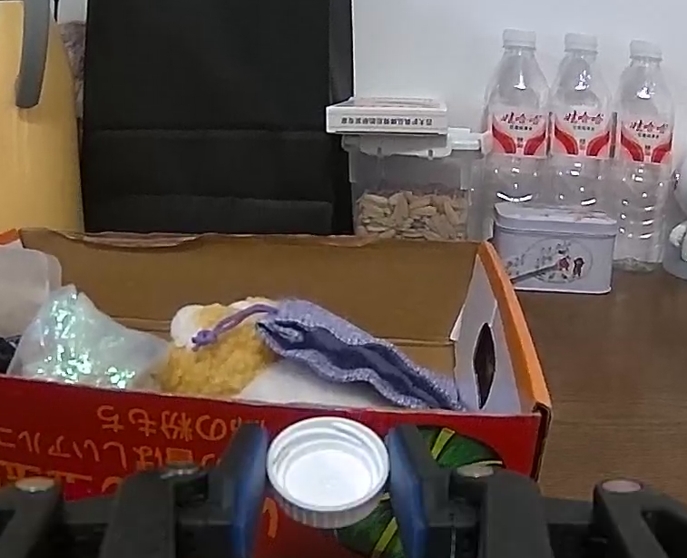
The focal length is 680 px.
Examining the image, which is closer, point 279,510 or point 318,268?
point 279,510

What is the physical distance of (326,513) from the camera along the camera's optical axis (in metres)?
0.12

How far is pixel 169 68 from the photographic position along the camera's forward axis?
59.6 cm

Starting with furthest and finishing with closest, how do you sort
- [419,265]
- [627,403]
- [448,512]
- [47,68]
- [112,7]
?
[112,7]
[47,68]
[419,265]
[627,403]
[448,512]

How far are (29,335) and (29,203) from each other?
323 mm

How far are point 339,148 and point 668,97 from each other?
12.62 inches

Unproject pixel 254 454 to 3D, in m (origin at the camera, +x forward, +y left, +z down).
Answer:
(0.119, 0.016, 0.032)

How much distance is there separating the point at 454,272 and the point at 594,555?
0.34m

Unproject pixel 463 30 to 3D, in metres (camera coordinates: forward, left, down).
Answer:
(0.642, -0.121, -0.250)

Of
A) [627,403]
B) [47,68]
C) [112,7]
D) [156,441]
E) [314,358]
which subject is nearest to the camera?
[156,441]

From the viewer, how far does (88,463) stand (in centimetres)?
22.2

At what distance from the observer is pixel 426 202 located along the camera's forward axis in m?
0.56

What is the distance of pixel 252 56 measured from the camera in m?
0.58

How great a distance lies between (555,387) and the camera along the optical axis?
1.254 feet

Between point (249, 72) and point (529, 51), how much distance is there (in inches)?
10.53

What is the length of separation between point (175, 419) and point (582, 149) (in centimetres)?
50.9

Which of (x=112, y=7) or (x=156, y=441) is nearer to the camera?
(x=156, y=441)

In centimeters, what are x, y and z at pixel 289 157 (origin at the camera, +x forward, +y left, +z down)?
(58.9, 4.7, -10.7)

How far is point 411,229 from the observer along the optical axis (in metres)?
0.57

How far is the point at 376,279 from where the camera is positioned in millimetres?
428

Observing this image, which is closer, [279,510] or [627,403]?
[279,510]

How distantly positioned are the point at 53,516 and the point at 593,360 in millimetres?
392

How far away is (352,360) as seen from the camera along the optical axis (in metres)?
0.24
